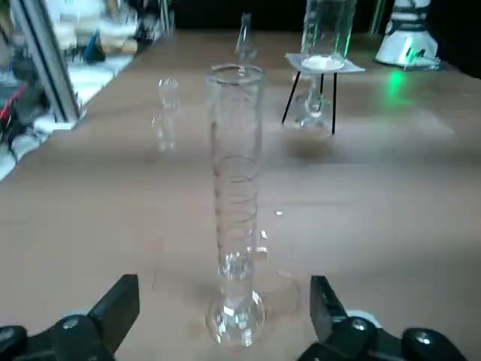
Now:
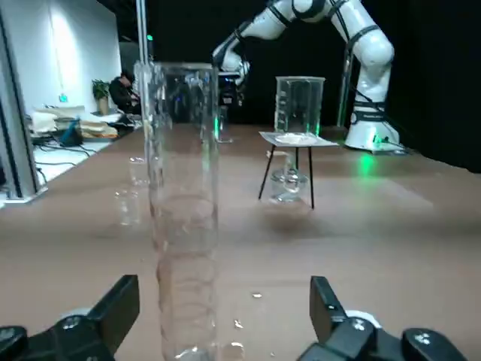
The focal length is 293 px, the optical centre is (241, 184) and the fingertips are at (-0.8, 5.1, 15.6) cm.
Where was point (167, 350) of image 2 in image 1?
[221, 256]
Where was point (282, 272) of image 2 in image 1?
[301, 194]
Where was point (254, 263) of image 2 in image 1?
[277, 185]
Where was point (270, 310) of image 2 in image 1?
[289, 226]
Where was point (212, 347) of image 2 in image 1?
[250, 254]
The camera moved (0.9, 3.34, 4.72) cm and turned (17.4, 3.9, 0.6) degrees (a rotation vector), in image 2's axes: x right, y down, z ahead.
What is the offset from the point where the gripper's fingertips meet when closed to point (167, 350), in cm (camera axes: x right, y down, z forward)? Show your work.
Match in image 1: (221, 256)
Lens distortion: small
Without the rotation = (221, 256) rotated by (-17.4, -3.9, -0.6) degrees = (198, 363)
Parallax in x = 198 - 167 = 31 px
Pixels from centre = 198 - 241 = -43 px
Depth = (focal length * move right - pixels from centre * move ahead) / parallax = (293 * 0.9 - (-43) * 4.72) / 31 = (263.7 - (-202.96)) / 31 = 466.66 / 31 = 15.1 cm
Right of the camera ≈ -3.9 cm
Down from the camera ≈ 8.7 cm
Offset = (right, down, depth) - fingertips = (-3.9, 8.7, 15.1) - (-0.8, 5.1, 15.6) = (-3.1, 3.6, -0.5) cm
Is that point where the fingertips would close? no
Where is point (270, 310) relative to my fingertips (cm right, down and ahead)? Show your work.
Match in image 1: (289, 226)
Lens distortion: small, but there's too little parallax to triangulate reliably
Depth ≈ 31.7 cm
Right of the camera ≈ 3.1 cm
Down from the camera ≈ 13.8 cm
Offset = (right, down, depth) - fingertips = (3.1, 13.8, 31.7) - (-0.8, 5.1, 15.6) = (3.9, 8.7, 16.1) cm
Is that point where the fingertips would close? no
